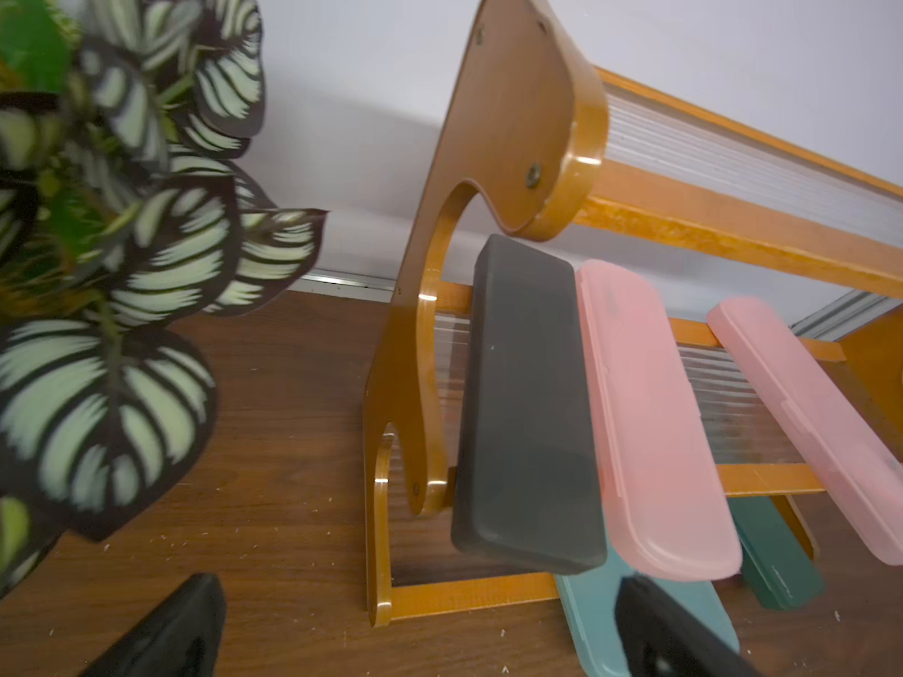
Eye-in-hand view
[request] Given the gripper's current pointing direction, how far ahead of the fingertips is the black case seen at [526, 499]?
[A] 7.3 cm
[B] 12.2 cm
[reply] A
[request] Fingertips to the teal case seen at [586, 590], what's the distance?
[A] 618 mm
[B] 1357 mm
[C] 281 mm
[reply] C
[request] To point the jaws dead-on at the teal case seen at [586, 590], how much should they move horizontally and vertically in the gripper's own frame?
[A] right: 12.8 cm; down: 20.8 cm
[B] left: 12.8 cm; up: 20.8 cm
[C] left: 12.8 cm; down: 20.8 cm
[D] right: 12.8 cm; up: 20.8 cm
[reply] A
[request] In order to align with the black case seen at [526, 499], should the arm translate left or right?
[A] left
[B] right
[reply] B
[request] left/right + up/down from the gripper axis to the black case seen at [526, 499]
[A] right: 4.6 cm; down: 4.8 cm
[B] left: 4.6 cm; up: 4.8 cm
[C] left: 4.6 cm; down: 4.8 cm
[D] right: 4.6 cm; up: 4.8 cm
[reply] A
